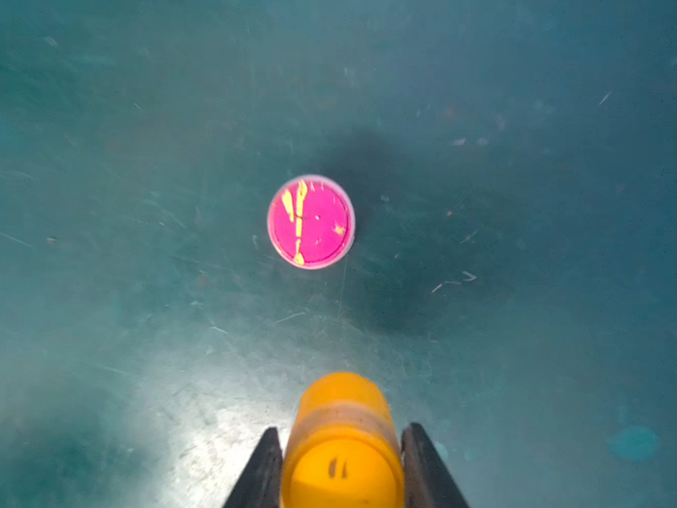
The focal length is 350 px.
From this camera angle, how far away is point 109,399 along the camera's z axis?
174 mm

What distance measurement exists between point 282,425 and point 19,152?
0.615ft

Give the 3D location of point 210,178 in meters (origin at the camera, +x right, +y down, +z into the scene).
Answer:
(-0.063, -0.035, 0.171)

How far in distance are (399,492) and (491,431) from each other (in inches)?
3.90

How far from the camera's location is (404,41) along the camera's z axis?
166 mm

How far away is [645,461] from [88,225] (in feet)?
0.935

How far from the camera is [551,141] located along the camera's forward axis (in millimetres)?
161

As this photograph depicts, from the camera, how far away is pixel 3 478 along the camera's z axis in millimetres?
178

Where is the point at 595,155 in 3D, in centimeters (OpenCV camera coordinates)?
(11.8, -4.2, 15.9)

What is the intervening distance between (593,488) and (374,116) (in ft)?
0.620

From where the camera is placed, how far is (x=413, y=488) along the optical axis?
79mm

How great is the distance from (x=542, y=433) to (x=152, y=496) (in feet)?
0.628

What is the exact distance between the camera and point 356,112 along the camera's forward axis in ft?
0.547

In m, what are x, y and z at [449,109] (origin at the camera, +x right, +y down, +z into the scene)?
(0.053, -0.064, 0.164)

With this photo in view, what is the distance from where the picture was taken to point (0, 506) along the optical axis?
0.583 ft

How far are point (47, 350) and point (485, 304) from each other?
0.723ft

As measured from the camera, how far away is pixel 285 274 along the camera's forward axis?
0.168 m

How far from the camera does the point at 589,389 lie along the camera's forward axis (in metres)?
0.159
